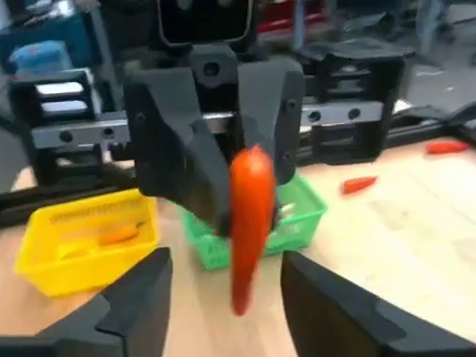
* **alignment offset from the tool axis to the small orange-red toy carrot seen at (x=254, y=183):** 0 centimetres right, 3 centimetres up
* **jaw tips to the yellow basket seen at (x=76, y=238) forward along the approach axis:** 33 centimetres
* **the yellow basket left or right of hand:** Left
